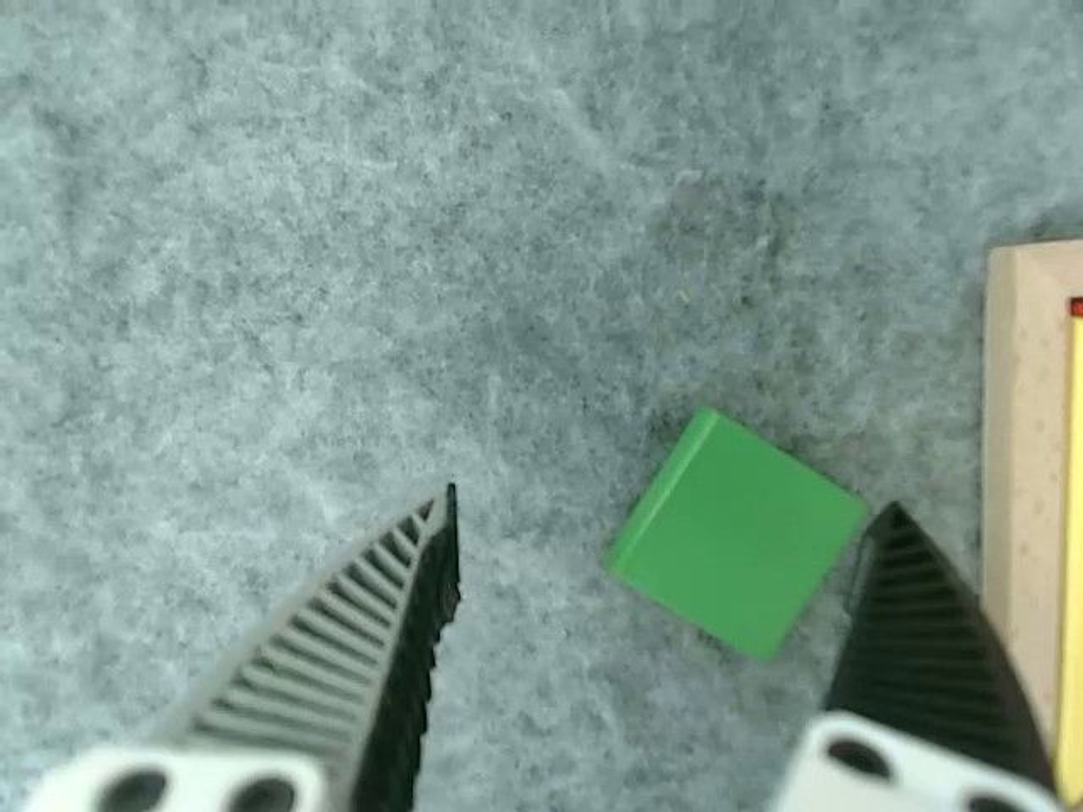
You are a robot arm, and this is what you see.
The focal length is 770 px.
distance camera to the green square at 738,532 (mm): 131
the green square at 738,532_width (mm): 34
